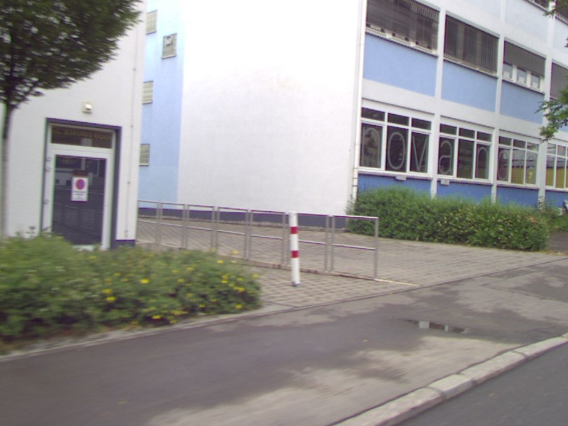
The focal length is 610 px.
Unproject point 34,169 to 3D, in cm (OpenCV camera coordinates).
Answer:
(-489, -82, 1169)

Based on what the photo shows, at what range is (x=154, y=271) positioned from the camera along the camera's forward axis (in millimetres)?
6073

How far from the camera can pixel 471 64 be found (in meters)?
20.8

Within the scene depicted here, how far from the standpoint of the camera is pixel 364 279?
29.7ft

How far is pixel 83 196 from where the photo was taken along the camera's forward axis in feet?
41.4

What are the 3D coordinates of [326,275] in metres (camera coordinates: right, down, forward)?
(0.65, 0.92, 9.44)

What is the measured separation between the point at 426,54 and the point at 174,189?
10065 mm

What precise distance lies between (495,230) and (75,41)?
32.9ft

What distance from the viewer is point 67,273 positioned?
5.37m

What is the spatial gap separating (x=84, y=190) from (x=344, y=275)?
6088 millimetres

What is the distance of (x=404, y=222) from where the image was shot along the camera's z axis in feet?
50.6

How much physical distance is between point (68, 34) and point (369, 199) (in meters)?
10.0

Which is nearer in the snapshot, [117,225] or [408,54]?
[117,225]

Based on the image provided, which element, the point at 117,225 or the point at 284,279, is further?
the point at 117,225

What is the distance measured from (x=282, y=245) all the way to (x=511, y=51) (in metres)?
14.5

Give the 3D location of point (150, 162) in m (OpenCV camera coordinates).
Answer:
(-5.29, -1.92, 23.74)

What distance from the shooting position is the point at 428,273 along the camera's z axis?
31.7 ft

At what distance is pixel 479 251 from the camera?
41.1 ft

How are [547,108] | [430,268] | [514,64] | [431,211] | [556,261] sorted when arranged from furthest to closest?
1. [547,108]
2. [514,64]
3. [431,211]
4. [556,261]
5. [430,268]

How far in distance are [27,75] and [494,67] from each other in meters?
18.9

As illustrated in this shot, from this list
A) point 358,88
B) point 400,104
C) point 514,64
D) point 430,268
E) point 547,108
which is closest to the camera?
point 430,268

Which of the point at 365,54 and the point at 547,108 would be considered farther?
the point at 547,108

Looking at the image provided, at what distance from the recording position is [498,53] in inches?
878
